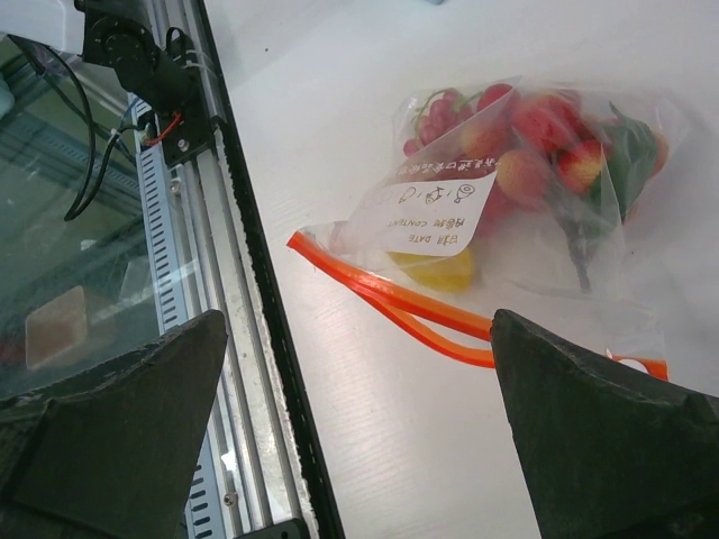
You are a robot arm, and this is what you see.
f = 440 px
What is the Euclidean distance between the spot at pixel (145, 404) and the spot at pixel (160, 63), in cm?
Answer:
Estimated: 51.5 centimeters.
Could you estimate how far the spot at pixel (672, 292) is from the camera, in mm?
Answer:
Roughly 314 millimeters from the viewpoint.
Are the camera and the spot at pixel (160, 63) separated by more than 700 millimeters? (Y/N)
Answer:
N.
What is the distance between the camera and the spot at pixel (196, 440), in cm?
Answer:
That's 12.0 centimeters.
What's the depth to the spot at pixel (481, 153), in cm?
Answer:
Estimated at 26.2 centimeters.
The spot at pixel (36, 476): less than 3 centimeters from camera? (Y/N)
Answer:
N.
